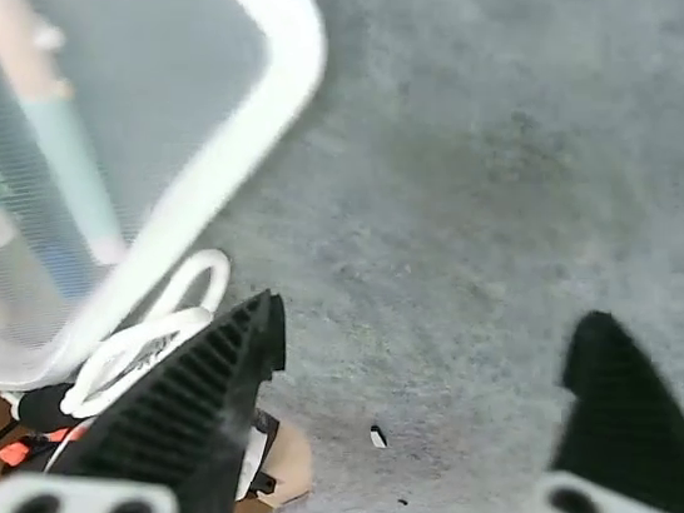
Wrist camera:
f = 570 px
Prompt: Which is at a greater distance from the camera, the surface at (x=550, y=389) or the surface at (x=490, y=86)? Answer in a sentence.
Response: It's the surface at (x=550, y=389).

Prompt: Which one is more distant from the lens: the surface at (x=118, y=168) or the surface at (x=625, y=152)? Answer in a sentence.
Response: The surface at (x=118, y=168) is deeper.

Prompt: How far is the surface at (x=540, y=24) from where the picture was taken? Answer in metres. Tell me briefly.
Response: About 0.124 metres from the camera.

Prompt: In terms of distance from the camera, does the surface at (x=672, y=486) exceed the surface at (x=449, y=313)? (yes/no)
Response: no

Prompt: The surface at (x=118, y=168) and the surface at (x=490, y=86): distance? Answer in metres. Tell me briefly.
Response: Roughly 0.113 metres.

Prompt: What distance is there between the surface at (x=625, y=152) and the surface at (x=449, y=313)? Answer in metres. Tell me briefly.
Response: Close to 0.076 metres.

